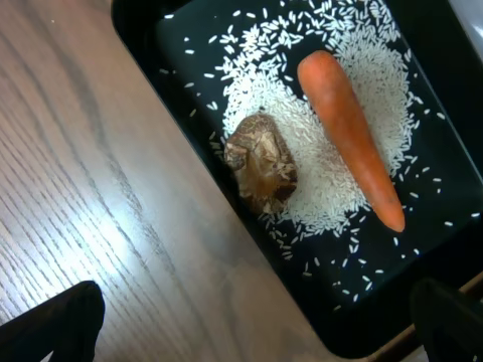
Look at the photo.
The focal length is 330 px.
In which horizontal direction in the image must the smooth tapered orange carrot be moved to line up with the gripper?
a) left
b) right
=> a
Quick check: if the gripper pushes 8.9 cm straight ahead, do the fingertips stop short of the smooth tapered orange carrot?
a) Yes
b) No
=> a
